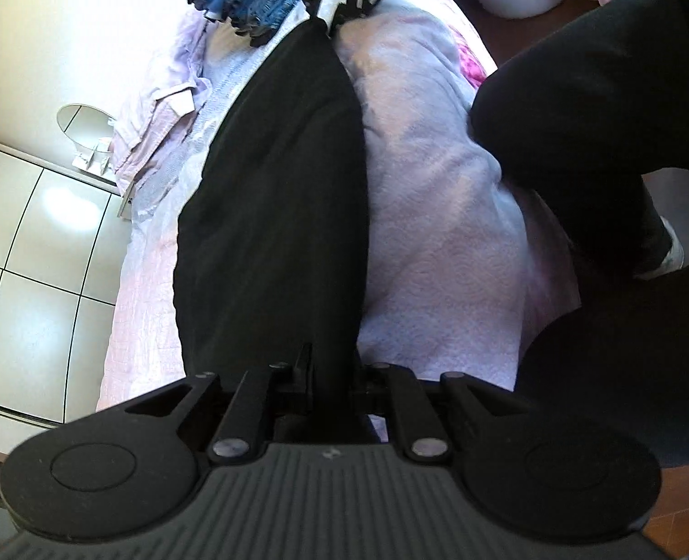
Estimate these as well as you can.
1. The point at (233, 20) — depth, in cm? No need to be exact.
56 cm
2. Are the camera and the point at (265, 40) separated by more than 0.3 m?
yes
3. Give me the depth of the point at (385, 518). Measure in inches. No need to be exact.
2 in
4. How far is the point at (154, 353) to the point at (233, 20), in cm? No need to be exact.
73 cm
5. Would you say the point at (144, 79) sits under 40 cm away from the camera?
no
